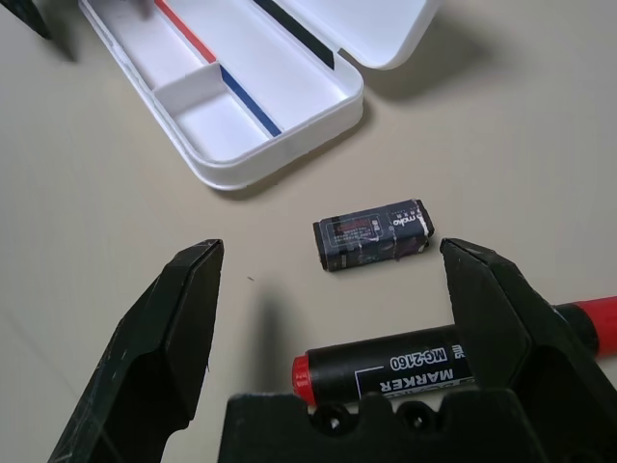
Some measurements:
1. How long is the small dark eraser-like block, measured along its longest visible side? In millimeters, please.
Probably 42 mm.
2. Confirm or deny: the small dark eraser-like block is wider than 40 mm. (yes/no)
No
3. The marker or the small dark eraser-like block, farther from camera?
The small dark eraser-like block lies farther out.
